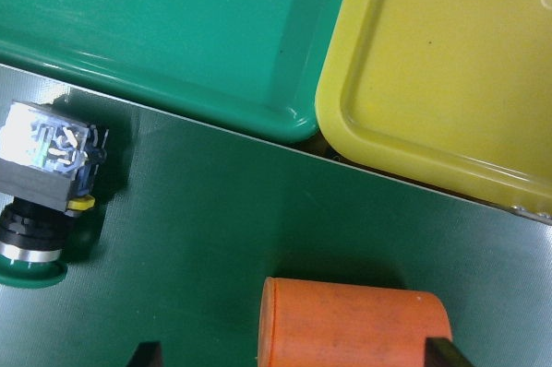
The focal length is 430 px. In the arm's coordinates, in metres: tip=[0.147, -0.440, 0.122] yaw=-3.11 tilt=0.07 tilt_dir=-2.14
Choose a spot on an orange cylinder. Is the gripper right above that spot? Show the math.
Orange cylinder: at (354, 341)
Going straight down, the gripper lands at: (285, 331)
Error right in the image ≈ 0.028 m
Error up in the image ≈ -0.005 m
Image right, in the arm's axes = (cos(yaw), sin(yaw)) = (cos(-3.11), sin(-3.11)) = (-1.000, -0.032)
Image up, in the arm's axes = (-sin(yaw), cos(yaw)) = (0.032, -1.000)
Move = error right × image right + error up × image up = 0.028 × (-1.000, -0.032) + (-0.005) × (0.032, -1.000) = (-0.028, 0.004) m
New position = tip + move = (0.147, -0.440) + (-0.028, 0.004) = (0.119, -0.436) m
Distance to move = √((-0.028)² + 0.004²) = 0.028 m
Lined up (within 0.02 m)? 0.028 ≥ 0.02, so no
